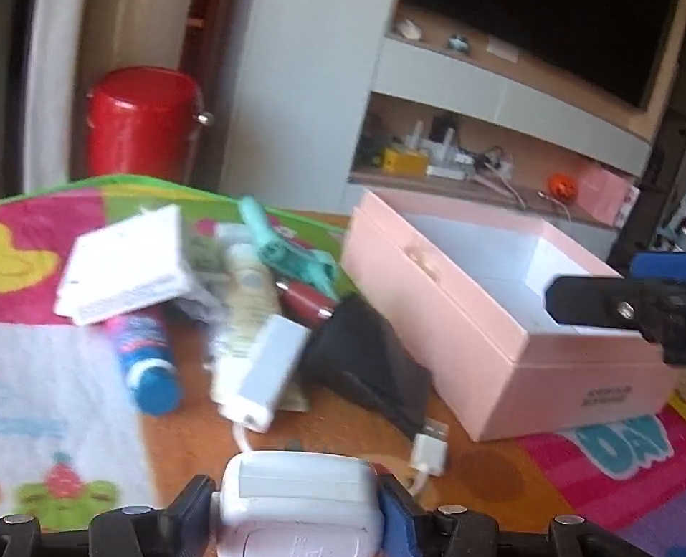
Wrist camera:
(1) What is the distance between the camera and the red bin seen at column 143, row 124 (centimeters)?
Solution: 105.3
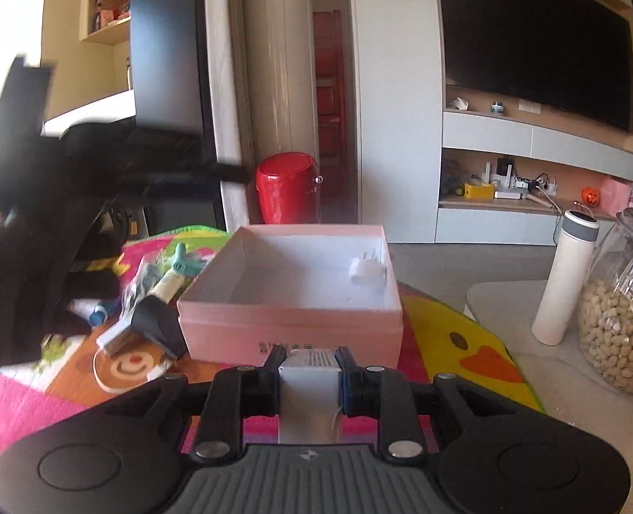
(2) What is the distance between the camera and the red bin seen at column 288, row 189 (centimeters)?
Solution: 124.9
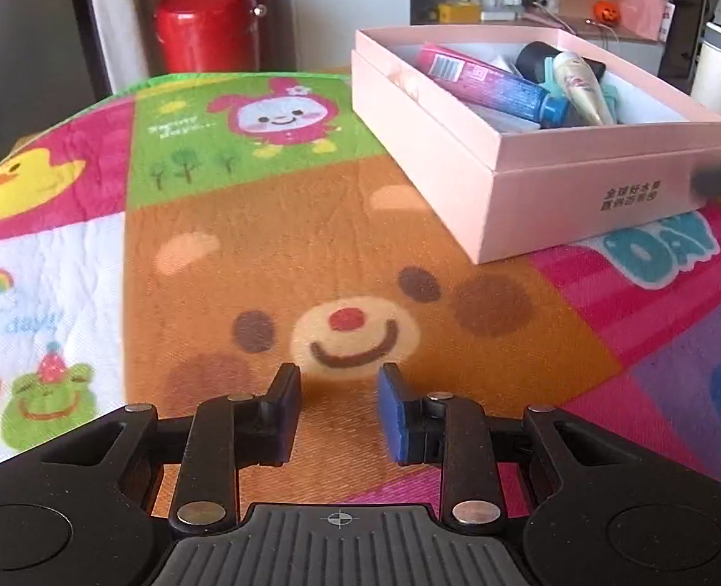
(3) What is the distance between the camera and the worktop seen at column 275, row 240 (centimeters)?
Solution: 23.8
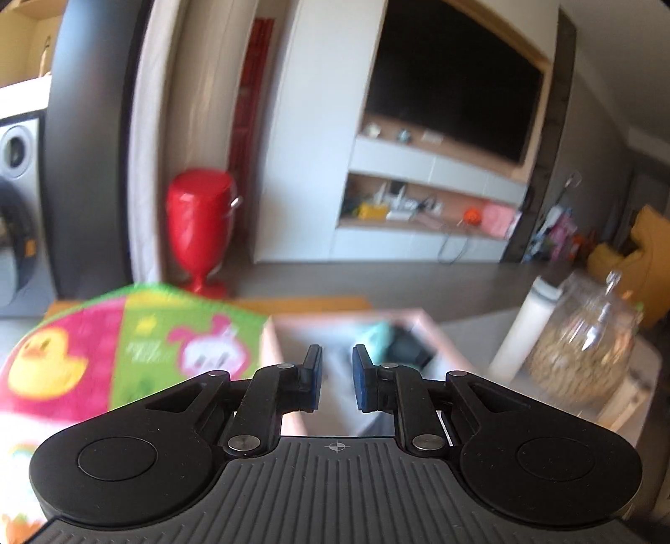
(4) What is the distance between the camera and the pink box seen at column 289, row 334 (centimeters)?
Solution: 33.8
